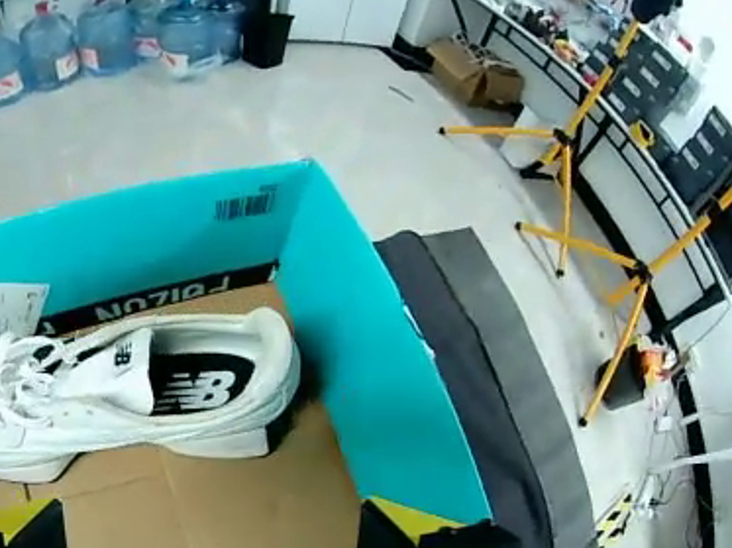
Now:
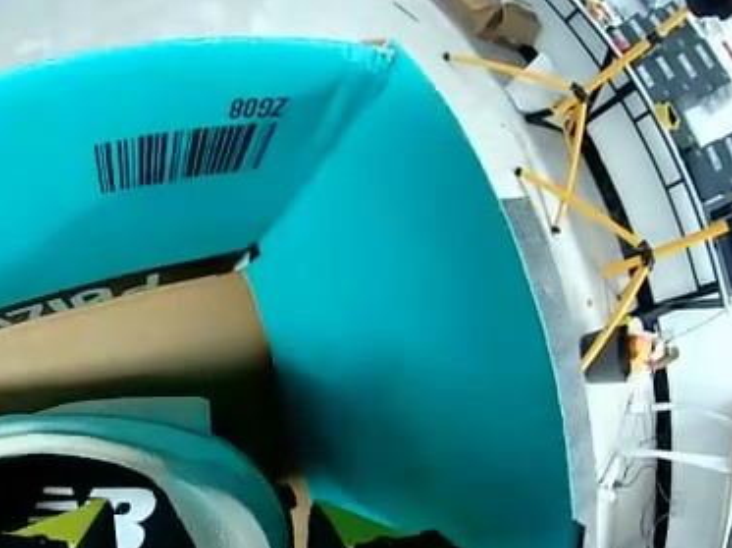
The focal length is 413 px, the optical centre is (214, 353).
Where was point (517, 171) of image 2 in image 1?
[517, 226]
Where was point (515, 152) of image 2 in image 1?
[513, 208]
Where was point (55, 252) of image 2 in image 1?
[188, 253]
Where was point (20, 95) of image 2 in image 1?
[198, 183]
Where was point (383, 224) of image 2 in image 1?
[319, 226]
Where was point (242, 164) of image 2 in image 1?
[266, 211]
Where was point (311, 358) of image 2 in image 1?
[308, 307]
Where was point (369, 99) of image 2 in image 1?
[304, 187]
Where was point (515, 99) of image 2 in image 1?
[508, 158]
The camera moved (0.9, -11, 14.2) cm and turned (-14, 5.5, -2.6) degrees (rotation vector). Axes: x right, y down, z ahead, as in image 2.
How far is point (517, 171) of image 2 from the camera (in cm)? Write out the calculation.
In image 1: (517, 226)
Lens distortion: too large to triangulate
Depth ≈ 130.9 cm
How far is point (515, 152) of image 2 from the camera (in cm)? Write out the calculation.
In image 1: (513, 208)
Lens distortion: too large to triangulate
Depth ≈ 133.4 cm
